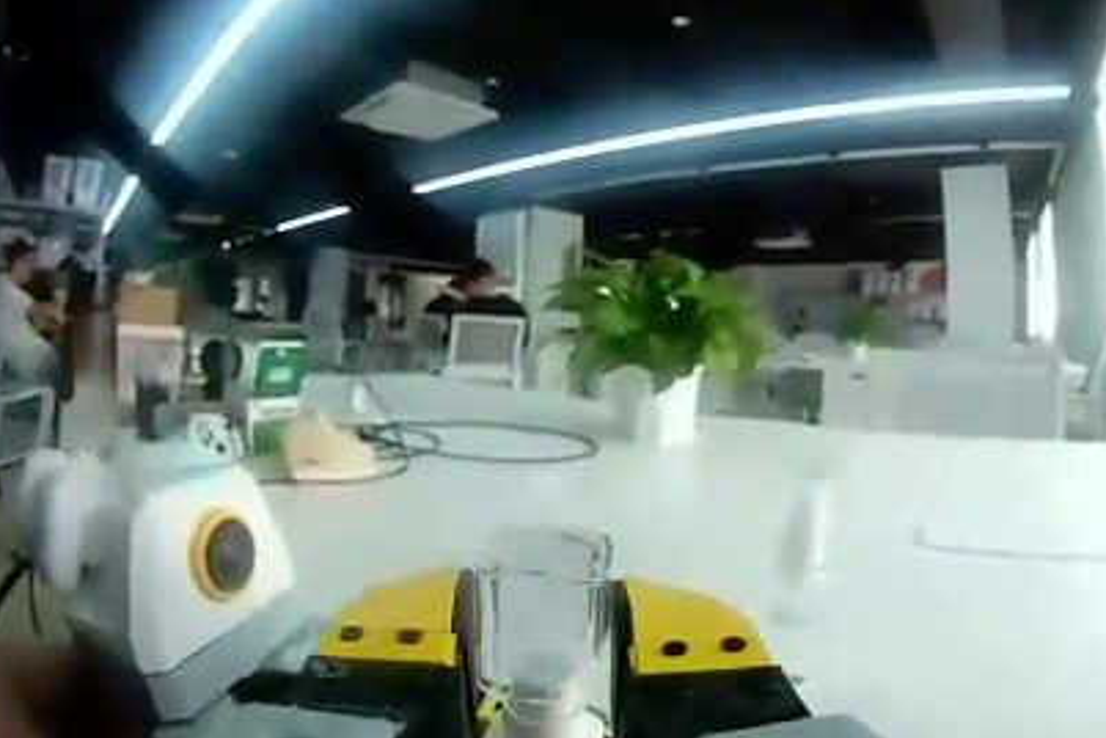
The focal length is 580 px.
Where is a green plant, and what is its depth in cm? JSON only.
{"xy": [664, 315], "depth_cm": 86.3}
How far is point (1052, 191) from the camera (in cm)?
374.8
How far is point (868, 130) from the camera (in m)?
3.78
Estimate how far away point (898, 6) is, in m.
2.44
